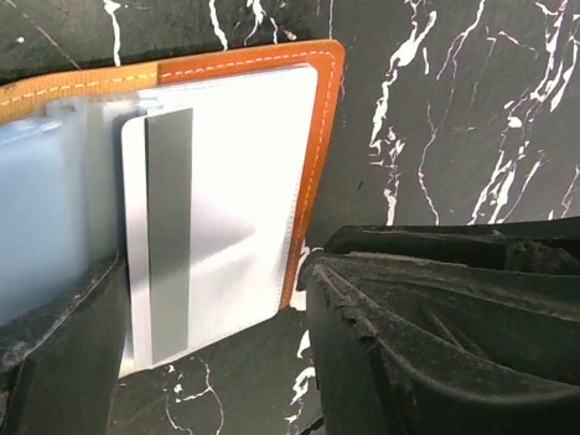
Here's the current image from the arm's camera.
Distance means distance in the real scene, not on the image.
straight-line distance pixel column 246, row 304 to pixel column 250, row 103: 7.3 cm
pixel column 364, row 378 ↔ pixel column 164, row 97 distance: 7.6 cm
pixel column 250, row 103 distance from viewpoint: 13.9 cm
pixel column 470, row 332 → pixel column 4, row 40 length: 13.3 cm
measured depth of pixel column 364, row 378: 9.1 cm
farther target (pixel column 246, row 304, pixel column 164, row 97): Pixel column 246, row 304
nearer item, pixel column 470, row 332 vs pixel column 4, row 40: Pixel column 4, row 40
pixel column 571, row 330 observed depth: 13.4 cm
